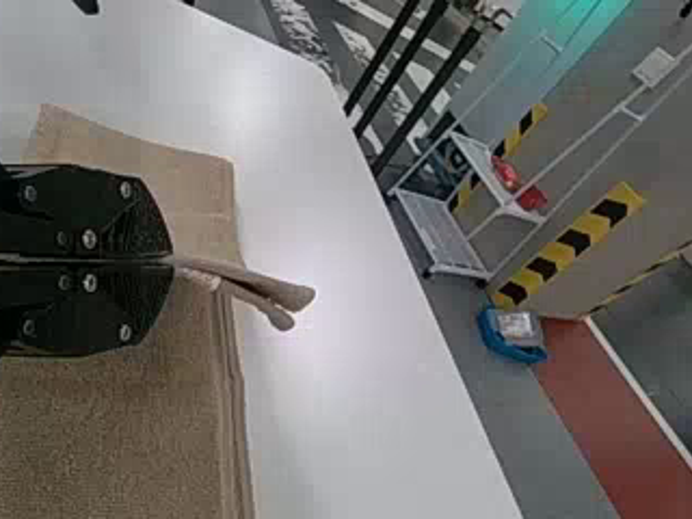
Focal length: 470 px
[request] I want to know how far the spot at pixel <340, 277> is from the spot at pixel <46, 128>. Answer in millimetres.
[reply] 311 millimetres.
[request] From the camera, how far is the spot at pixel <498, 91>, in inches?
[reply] 97.3 inches.
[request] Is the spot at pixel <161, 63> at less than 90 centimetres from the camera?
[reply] Yes.
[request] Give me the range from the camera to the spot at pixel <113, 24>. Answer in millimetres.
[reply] 614 millimetres.
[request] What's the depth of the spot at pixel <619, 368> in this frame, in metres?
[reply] 2.742 metres.
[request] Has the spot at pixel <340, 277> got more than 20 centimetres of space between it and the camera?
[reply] Yes.
